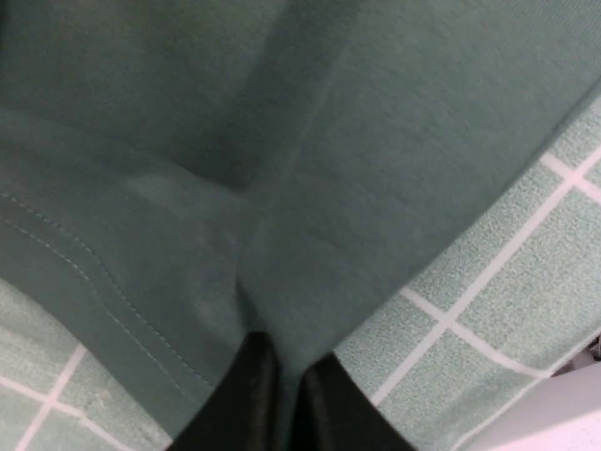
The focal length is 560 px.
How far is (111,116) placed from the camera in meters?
0.13

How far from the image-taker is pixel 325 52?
124 millimetres

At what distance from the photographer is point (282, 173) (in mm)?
135

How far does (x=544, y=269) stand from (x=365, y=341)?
0.05 meters

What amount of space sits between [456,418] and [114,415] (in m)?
0.11

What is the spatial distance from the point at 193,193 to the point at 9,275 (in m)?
0.06

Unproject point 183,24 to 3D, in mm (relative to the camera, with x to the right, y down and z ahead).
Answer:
(-26, -44, 123)

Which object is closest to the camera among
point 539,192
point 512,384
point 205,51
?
point 205,51

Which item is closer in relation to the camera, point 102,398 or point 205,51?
point 205,51

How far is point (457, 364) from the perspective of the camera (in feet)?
0.56

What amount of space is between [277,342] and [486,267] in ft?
0.24

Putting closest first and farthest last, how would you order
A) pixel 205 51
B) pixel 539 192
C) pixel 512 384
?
pixel 205 51, pixel 539 192, pixel 512 384

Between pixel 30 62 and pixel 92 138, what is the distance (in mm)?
21

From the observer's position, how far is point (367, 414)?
0.08m

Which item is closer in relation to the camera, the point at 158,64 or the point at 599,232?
the point at 158,64

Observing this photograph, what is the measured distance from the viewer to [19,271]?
5.85 inches

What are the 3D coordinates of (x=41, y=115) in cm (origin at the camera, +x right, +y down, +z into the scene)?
(-6.2, -2.6, 13.4)

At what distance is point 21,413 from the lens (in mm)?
171

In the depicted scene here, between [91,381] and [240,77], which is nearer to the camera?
[240,77]

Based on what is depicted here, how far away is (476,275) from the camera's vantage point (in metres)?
0.16

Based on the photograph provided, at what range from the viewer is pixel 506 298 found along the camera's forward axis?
159 mm

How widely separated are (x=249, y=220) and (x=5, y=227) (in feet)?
0.21

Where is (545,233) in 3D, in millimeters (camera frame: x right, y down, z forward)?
(64, 2, 151)
